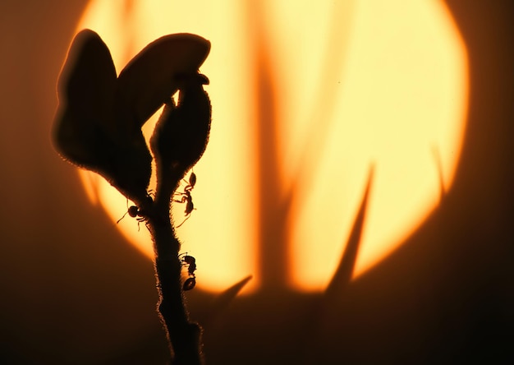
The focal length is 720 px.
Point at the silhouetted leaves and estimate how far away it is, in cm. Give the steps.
Position in the image: (121, 105)
Endpoints: (80, 164), (170, 34)
Apparent span = √((170 - 80)² + (164 - 34)²) = 158 px
Real span ≈ 1.2 cm
Depth = focal length · real span / apparent span = 720 · 1.2 / 158 = 5.5 cm
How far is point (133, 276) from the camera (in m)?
0.083
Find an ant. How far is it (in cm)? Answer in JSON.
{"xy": [187, 197], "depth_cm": 6.1}
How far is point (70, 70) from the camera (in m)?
0.053
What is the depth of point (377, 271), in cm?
8.3
